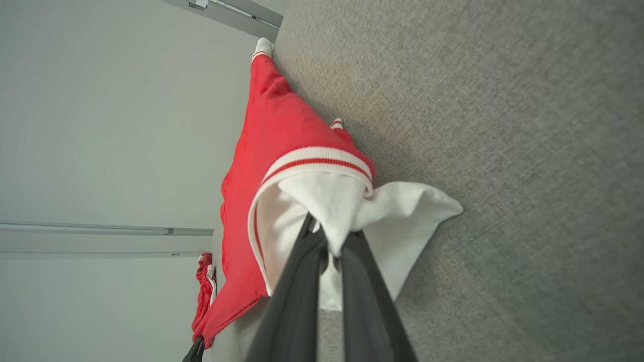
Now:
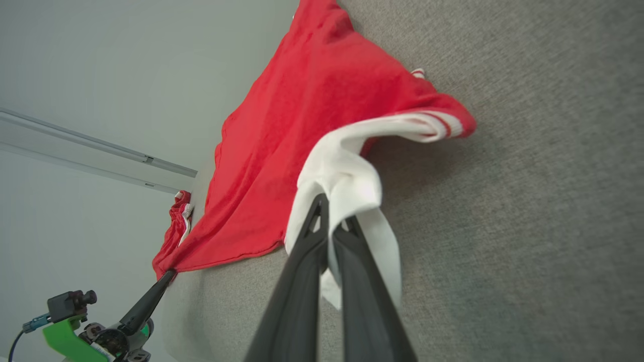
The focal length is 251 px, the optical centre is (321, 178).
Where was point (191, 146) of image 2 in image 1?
[203, 208]
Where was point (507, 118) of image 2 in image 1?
[399, 148]
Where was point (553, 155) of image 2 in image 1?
[433, 170]
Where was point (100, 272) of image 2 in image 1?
[150, 349]
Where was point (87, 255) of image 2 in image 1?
[134, 336]
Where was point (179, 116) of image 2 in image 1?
[186, 185]
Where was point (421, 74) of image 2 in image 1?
[339, 123]
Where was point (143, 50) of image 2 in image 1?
[140, 140]
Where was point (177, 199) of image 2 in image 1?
[200, 262]
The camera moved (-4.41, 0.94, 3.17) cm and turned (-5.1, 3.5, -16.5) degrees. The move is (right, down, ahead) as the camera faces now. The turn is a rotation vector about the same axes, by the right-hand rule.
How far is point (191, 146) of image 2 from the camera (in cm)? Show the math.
Match in image 1: (203, 208)
Lens distortion: small
Corrected for the turn = (203, 208) rotated by (5.1, -3.5, 16.5) degrees = (183, 148)
Shift in x = 183 - 191 = -8 px, too small to triangulate
Depth by eye ~ 90.1 cm
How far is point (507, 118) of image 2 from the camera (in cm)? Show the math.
Match in image 1: (399, 148)
Lens distortion: small
Corrected for the turn = (399, 148) rotated by (5.1, -3.5, 16.5) degrees = (392, 147)
Shift in x = 392 - 507 = -115 px
Pixels from centre = 392 - 321 = 71 px
Depth = (focal length * move right - pixels from centre * move ahead) / shift = (251 * (-4.41) - 71 * 3.17) / (-115) = (-1106.91 - 225.07) / (-115) = -1331.98 / (-115) = 11.6 cm
